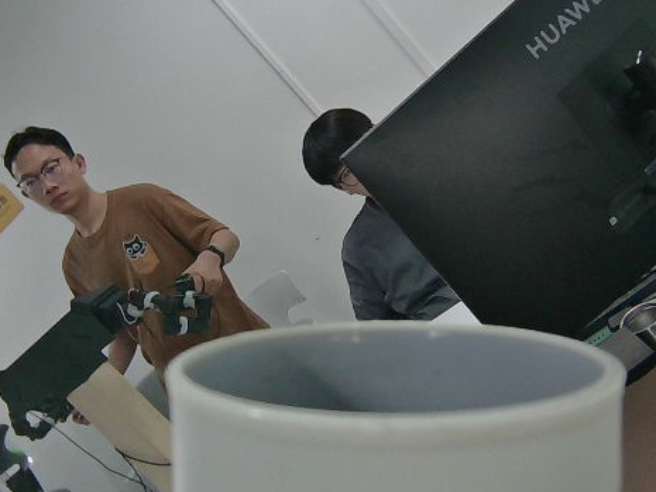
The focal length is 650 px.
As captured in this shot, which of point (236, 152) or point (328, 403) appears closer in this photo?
point (328, 403)

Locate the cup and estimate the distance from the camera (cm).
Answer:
(394, 456), 9.0 cm

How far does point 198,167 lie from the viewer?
2.722 meters

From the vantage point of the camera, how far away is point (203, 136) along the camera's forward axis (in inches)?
104.95

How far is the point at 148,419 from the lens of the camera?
5.396ft

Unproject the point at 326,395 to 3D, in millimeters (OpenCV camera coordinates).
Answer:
(0, 37, 162)

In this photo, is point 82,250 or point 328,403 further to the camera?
point 82,250

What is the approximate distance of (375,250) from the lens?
1.599m

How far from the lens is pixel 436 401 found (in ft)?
0.525

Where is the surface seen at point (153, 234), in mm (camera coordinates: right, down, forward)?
(-536, -35, 2002)

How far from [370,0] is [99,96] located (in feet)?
3.870

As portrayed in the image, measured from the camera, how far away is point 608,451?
107 millimetres

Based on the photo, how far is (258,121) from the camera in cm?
260.3

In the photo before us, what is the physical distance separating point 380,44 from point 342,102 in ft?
0.852

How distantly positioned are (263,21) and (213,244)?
96.6 cm

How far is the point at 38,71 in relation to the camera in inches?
105.64

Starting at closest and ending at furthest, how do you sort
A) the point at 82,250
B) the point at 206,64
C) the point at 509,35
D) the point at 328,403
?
the point at 328,403 < the point at 509,35 < the point at 82,250 < the point at 206,64

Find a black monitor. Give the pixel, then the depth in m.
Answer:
(556, 160), 0.673 m

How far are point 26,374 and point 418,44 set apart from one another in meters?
1.692
